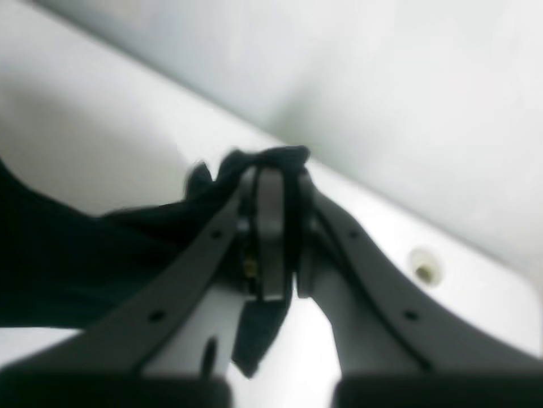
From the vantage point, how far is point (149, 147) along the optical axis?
1.550ft

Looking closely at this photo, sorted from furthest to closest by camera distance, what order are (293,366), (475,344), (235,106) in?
(235,106)
(293,366)
(475,344)

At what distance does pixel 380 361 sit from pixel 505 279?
25.39 inches

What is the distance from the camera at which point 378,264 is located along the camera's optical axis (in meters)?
0.071

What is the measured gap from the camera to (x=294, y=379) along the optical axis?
0.389 metres

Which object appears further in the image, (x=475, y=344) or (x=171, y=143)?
(x=171, y=143)

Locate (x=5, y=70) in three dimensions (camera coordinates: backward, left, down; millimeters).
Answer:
(-454, 377, -189)

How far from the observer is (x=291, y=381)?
387 millimetres

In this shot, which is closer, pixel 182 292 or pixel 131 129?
pixel 182 292

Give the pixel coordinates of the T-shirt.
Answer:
(36, 266)

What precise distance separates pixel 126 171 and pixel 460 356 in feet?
1.526

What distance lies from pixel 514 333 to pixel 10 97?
0.856 meters

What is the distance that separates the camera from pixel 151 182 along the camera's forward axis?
0.448 metres

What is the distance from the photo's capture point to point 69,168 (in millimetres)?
424

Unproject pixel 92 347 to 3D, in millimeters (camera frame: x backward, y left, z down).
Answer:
(-51, 29, 23)

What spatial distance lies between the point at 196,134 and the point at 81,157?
16.3 centimetres

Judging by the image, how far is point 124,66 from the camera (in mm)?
519

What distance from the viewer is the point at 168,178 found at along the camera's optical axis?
1.502 feet
